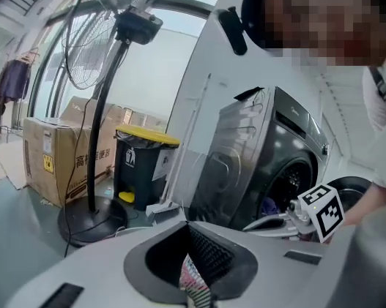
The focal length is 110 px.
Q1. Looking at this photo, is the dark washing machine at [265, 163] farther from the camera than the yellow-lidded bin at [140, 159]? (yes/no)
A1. no

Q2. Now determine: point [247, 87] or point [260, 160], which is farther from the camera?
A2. The more distant is point [247, 87].

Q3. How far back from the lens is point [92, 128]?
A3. 36.9 cm or so.

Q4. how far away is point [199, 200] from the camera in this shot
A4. Somewhere near 69.1 cm.

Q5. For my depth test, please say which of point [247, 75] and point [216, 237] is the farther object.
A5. point [247, 75]

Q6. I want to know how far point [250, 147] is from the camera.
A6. 36.5 cm or so.

